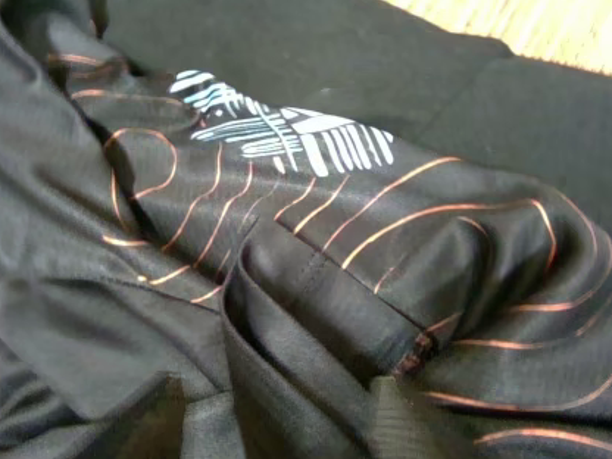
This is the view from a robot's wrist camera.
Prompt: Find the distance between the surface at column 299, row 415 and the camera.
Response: 10.9 cm

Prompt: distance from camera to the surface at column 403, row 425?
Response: 7.7 cm

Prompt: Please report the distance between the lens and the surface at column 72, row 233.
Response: 12.7 cm

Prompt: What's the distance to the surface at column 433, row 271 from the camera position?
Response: 11.8 cm

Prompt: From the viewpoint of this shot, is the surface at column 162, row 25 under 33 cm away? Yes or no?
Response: Yes

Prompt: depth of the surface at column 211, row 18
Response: 14.9 cm

